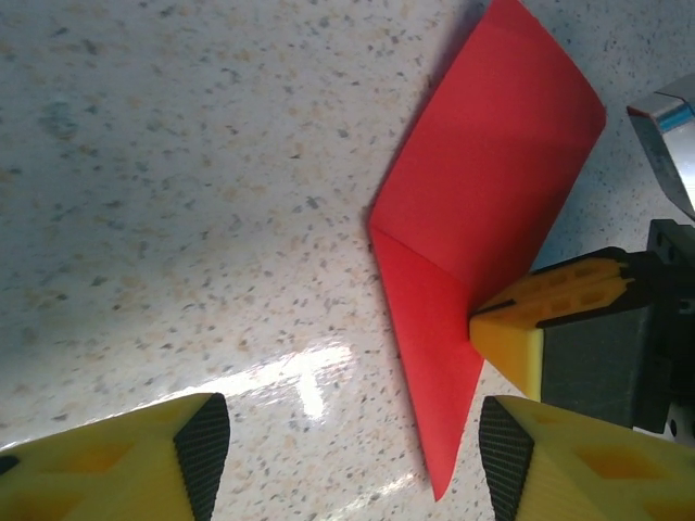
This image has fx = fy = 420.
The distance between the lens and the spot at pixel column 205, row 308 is 12.8 cm.
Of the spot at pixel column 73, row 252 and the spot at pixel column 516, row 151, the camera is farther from the spot at pixel column 516, row 151.
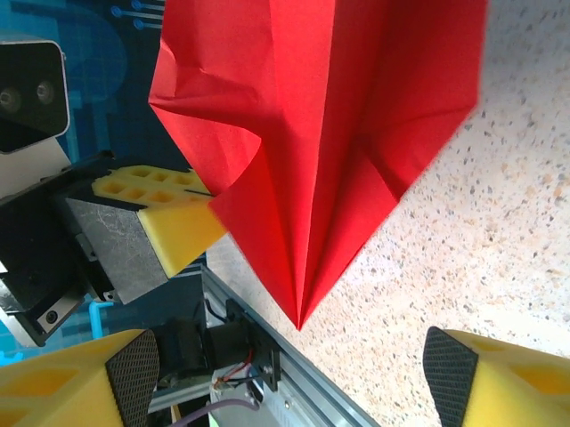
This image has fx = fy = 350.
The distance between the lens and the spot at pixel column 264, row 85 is 12.7 cm.
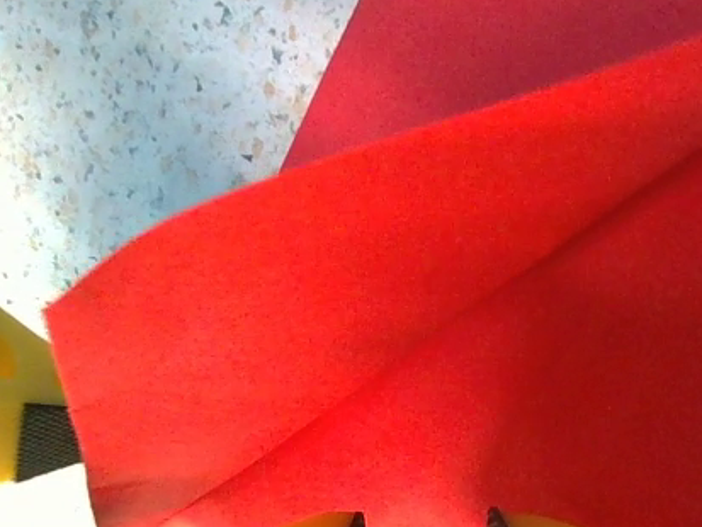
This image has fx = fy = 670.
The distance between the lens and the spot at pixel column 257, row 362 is 11.6 cm.
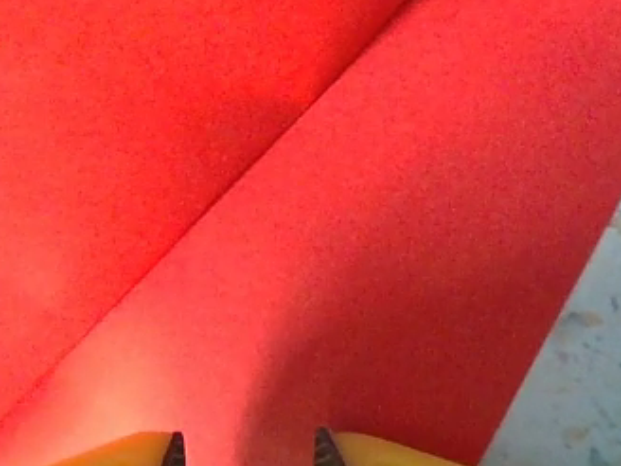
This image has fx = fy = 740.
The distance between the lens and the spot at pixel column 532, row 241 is 8.3 cm.
